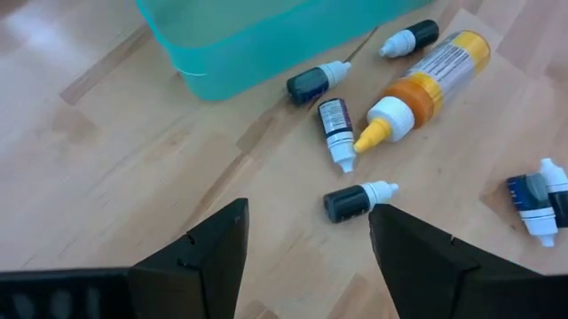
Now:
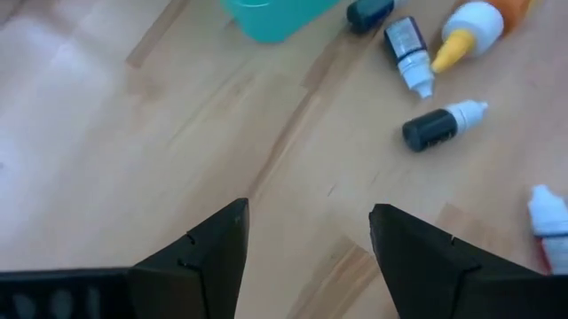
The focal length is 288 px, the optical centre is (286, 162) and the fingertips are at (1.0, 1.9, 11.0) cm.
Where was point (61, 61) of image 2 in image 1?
out of view
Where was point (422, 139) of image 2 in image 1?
[338, 213]
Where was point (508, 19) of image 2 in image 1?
[418, 116]
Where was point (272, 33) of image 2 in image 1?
[215, 92]
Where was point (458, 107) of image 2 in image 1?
[371, 187]
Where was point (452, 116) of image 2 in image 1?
[366, 194]
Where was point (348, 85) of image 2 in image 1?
[281, 150]
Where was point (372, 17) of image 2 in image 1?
[307, 94]
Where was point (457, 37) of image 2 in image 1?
[377, 124]
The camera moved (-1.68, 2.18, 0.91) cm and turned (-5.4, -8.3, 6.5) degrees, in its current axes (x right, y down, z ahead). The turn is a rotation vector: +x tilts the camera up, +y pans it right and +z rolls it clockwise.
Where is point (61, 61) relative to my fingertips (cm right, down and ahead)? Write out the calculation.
In image 1: out of view, so can't triangulate
Estimated depth ≈ 19.1 cm
Right of the camera ≈ -15.1 cm
Down from the camera ≈ -6.8 cm
Offset = (right, down, depth) - fingertips = (-15.1, -6.8, 19.1) - (1.0, 1.9, 11.0) = (-16.1, -8.7, 8.1) cm
Between the fingers? no
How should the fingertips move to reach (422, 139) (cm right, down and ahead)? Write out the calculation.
In image 1: (338, 213)
Lens distortion: small
Without the rotation = (338, 213) rotated by (5.4, 8.3, -6.5) degrees = (386, 178)
Shift in y = 178 - 139 = 39 px
Pixels from centre = 178 - 162 = 16 px
Depth = (focal length × move down - pixels from centre × move ahead) / shift = (288 × 2.18 - 16 × 0.91) / 39 = (627.84 - 14.56) / 39 = 613.28 / 39 = 15.7 cm
Right of the camera = (x - centre x) × depth / focal length = (422 - 286) × 15.7 / 288 = 7.4 cm
Down from the camera = (y - centre y) × depth / focal length = (139 - 162) × 15.7 / 288 = -1.3 cm
Offset = (right, down, depth) - fingertips = (7.4, -1.3, 15.7) - (1.0, 1.9, 11.0) = (6.4, -3.2, 4.7) cm
Between the fingers? no
